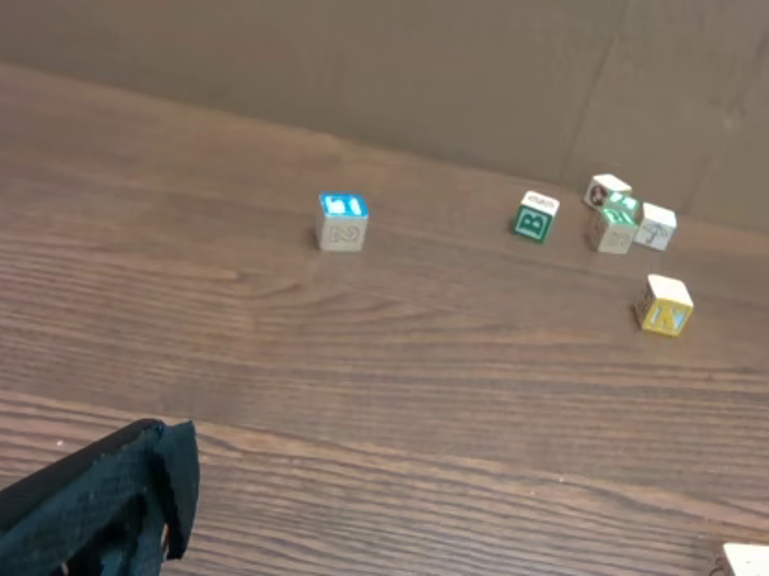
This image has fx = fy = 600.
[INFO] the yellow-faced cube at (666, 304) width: 3.5 centimeters
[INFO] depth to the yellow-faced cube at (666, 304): 43.6 centimeters
